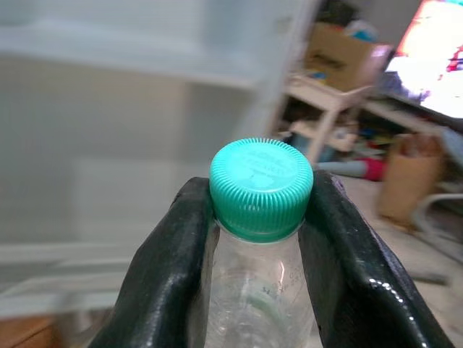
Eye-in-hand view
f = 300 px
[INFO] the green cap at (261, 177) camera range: 3.2 inches
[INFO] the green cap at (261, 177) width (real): 1.1 inches
